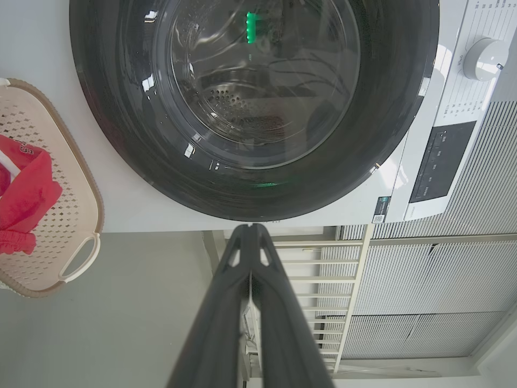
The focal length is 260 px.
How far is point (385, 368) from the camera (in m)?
2.578
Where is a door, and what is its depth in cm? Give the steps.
Position in the image: (120, 135)
Edge pixels: (91, 110), (416, 110)
Size in pixels = 416 - 91 = 325 px
True size ~ 47.3 cm
Depth = focal length * true size / size in pixels = 260 * 47.3 / 325 = 37.8 cm
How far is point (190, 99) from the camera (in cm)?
44.0
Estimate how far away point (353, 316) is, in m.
2.333
